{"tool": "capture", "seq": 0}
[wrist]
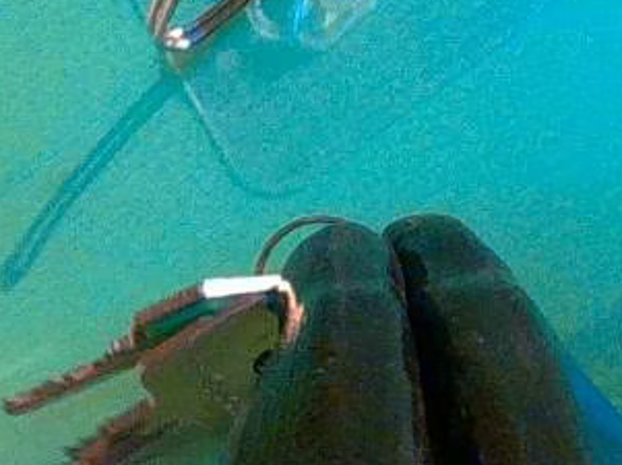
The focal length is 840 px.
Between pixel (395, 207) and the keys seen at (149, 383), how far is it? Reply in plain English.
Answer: The distance is about 4.5 cm.
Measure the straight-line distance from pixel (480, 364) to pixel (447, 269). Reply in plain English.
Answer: That's roughly 1.6 cm.
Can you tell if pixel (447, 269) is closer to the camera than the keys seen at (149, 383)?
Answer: yes
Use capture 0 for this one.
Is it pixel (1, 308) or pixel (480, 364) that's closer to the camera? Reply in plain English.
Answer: That would be pixel (480, 364).
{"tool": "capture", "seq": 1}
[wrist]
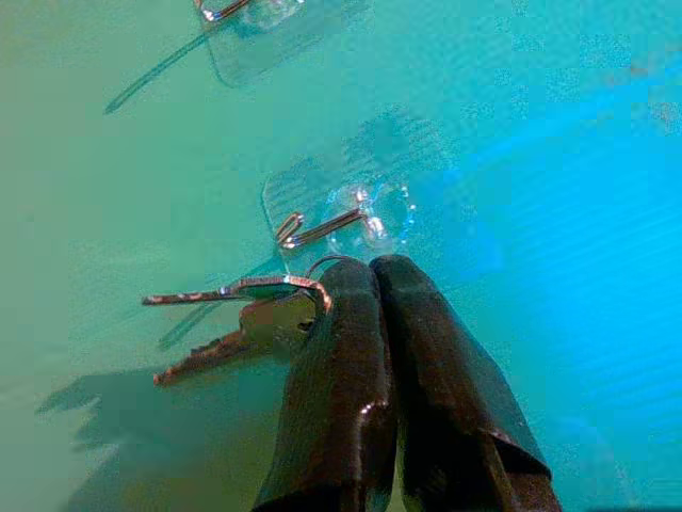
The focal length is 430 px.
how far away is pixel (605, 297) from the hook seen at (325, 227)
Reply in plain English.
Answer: roughly 8.0 cm
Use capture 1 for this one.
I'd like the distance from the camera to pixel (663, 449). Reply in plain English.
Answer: 10.1 cm, roughly.
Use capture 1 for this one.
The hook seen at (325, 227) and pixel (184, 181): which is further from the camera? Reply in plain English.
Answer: It's pixel (184, 181).
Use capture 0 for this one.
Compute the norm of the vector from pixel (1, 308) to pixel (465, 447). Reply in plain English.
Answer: It comes to 10.0 cm.
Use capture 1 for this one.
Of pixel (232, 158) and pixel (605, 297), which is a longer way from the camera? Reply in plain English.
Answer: Pixel (232, 158) is further away.
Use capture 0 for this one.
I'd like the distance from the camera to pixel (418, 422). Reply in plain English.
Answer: Pixel (418, 422) sits about 6.6 cm away.
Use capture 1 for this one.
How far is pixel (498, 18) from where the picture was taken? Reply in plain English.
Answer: 13.4 cm.
